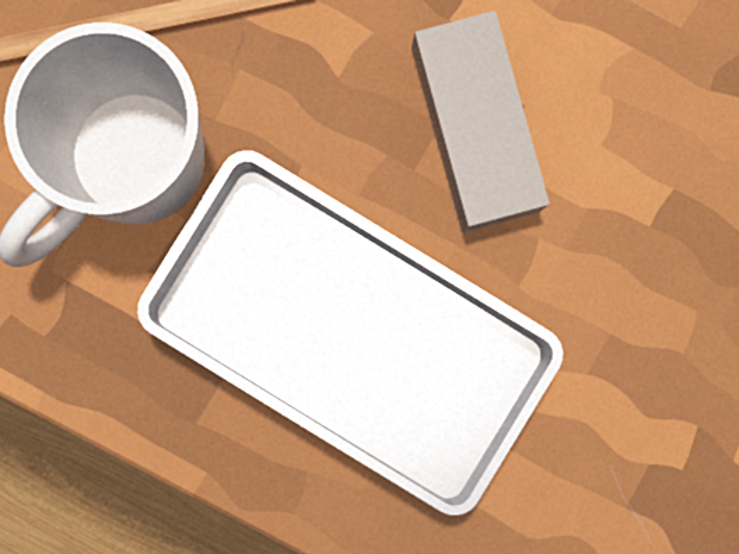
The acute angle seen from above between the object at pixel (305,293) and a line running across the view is 31°.
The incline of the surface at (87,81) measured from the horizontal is 85°.
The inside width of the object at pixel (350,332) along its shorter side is 7.8cm.
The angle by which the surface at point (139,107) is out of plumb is 90°.
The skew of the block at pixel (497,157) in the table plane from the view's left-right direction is 75°.
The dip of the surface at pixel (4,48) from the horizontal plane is 0°.
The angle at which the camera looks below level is 84°.
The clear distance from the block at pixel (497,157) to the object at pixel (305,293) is 2.1cm.
